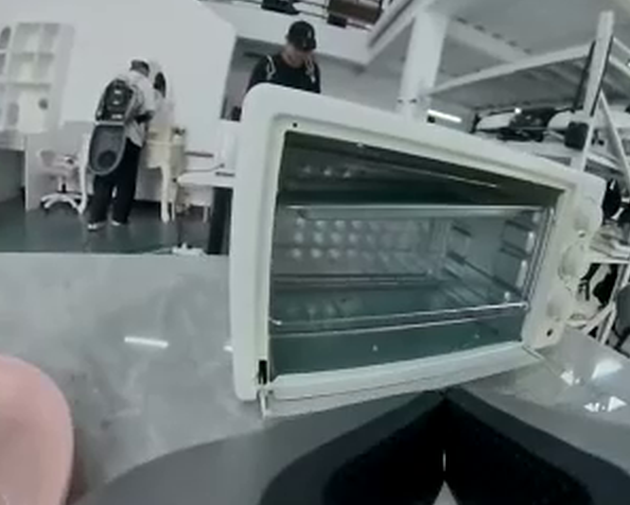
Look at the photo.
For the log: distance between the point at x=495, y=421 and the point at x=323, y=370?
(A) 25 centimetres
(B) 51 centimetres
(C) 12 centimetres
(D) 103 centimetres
(A) 25 centimetres
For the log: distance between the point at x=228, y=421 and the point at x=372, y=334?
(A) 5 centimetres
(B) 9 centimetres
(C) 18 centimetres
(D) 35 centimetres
(C) 18 centimetres
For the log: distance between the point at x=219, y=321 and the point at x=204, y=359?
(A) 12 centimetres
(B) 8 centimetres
(B) 8 centimetres
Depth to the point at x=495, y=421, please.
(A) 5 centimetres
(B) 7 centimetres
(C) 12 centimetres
(B) 7 centimetres
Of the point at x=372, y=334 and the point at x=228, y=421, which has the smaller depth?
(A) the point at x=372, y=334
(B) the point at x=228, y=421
(B) the point at x=228, y=421
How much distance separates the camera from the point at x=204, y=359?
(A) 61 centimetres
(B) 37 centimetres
(B) 37 centimetres
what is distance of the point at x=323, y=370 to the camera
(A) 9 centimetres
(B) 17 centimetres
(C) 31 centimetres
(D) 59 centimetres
(C) 31 centimetres
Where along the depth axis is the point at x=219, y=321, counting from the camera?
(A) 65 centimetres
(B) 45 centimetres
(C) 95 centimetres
(B) 45 centimetres
